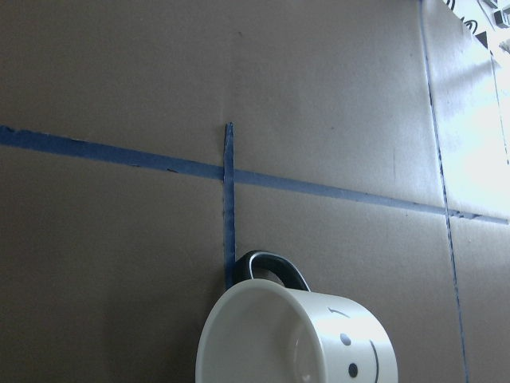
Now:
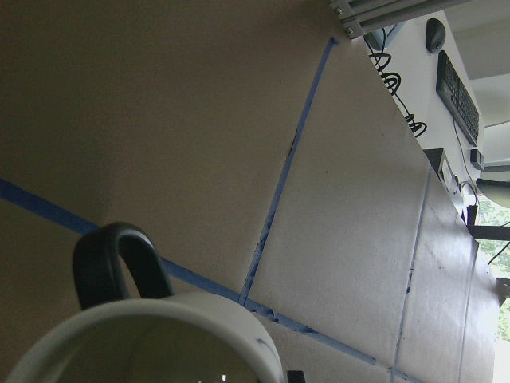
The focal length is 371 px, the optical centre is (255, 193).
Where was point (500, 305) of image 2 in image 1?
out of view
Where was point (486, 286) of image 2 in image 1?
out of view
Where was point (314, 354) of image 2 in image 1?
[483, 229]
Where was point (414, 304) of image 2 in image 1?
out of view
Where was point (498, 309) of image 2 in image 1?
out of view
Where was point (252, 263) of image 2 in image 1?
[443, 186]
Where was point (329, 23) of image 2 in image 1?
out of view
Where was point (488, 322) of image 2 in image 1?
out of view
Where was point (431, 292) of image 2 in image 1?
out of view
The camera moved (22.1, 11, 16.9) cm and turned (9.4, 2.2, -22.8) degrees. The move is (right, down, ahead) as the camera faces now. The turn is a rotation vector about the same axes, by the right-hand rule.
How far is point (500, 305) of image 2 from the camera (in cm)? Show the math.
Match in image 1: out of view, so can't triangulate
Depth ≈ 125.1 cm
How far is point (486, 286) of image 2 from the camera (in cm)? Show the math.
Match in image 1: out of view, so can't triangulate
Depth ≈ 111.0 cm
